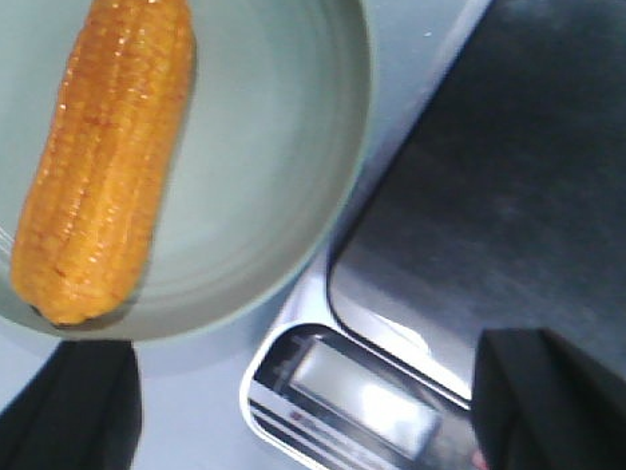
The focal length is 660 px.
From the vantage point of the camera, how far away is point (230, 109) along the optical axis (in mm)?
257

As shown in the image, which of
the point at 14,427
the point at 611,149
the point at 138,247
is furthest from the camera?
the point at 138,247

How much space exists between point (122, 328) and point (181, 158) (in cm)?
7.0

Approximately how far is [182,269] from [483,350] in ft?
0.56

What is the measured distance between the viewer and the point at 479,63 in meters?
0.22

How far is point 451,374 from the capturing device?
9.36 inches

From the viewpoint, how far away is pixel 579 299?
22.8cm

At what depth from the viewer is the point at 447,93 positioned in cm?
22.1

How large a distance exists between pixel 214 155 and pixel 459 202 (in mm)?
98

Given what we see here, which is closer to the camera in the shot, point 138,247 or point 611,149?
point 611,149

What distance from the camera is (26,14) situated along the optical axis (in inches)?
10.17

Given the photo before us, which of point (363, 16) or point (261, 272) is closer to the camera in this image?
point (363, 16)

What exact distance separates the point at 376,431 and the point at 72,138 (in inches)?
6.07

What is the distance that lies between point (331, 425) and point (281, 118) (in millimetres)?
119

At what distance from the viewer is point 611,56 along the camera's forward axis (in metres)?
0.22

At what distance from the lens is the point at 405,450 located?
0.25m

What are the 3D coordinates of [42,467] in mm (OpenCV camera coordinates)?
(-32, 28, 79)

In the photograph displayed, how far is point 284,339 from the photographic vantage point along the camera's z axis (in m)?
0.25

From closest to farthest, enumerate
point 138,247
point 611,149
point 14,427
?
point 14,427 → point 611,149 → point 138,247

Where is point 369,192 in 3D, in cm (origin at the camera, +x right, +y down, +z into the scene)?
(2.0, -1.5, 23.0)

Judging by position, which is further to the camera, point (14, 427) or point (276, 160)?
point (276, 160)

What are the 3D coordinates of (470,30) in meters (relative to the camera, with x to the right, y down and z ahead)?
(0.052, -0.068, 0.218)

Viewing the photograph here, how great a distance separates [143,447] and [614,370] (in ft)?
0.62
